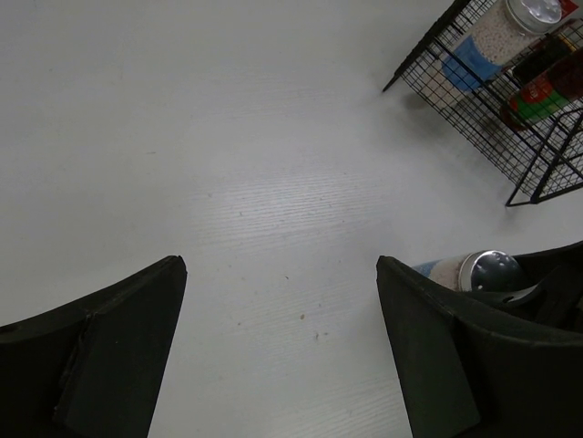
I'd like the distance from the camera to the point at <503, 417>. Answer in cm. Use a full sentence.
The point at <503, 417> has a depth from the camera of 6.4 cm.

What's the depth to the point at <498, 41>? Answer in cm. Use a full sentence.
In this image, the depth of the point at <498, 41> is roughly 37.1 cm.

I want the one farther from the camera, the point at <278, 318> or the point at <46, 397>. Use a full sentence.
Of the point at <278, 318> and the point at <46, 397>, the more distant from the viewpoint is the point at <278, 318>.

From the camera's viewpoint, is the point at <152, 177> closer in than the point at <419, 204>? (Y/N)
Y

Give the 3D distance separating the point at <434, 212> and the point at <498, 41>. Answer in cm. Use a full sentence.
A string stretched from the point at <434, 212> to the point at <498, 41> would measure 21.0 cm.

